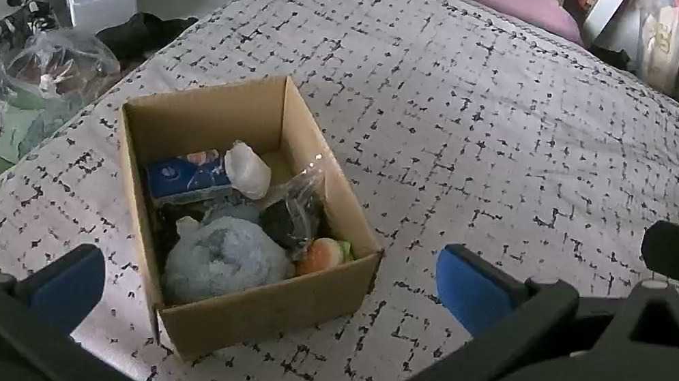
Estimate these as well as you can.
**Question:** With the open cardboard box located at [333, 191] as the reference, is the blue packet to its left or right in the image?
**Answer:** Left.

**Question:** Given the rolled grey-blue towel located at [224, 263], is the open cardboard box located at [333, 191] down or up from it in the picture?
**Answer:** Up.

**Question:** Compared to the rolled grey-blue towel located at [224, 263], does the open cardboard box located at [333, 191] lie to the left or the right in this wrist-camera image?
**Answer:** Right.

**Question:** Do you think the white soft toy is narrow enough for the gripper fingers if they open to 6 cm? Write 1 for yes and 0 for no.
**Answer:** 1

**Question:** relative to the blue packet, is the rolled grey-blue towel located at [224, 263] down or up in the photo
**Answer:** Down.

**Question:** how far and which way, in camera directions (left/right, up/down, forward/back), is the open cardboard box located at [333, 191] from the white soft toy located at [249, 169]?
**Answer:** Right: 6.6 cm, then down: 1.4 cm, then back: 4.4 cm.

